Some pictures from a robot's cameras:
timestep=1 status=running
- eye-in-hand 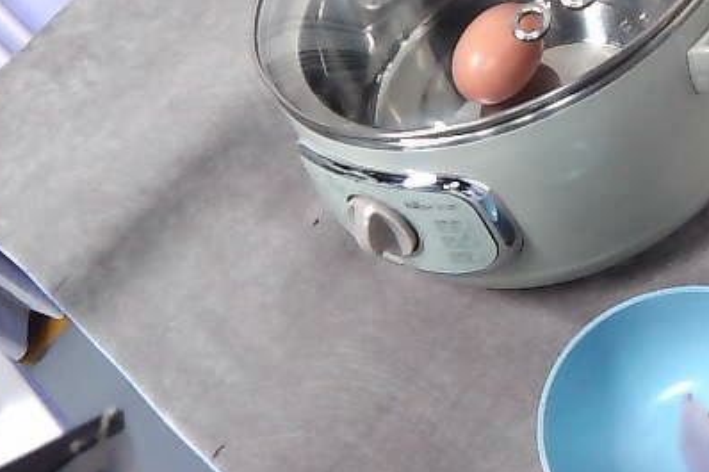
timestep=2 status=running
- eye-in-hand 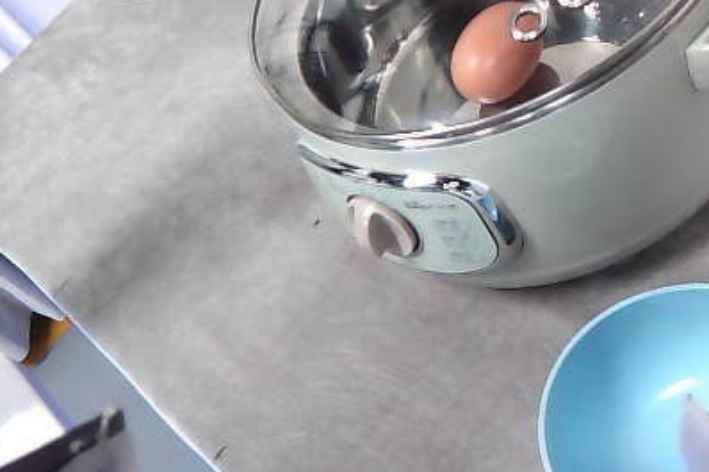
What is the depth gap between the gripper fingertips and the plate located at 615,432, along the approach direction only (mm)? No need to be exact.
The approach-axis offset between the TCP and the plate located at 615,432 is 190 millimetres.
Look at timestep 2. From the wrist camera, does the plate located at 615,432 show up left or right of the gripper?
Relative to my fingers, the plate located at 615,432 is on my right.
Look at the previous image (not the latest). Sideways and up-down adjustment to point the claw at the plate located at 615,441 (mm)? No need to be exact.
Getting the TCP in line with the plate located at 615,441 takes 88 millimetres to the right and 122 millimetres down.
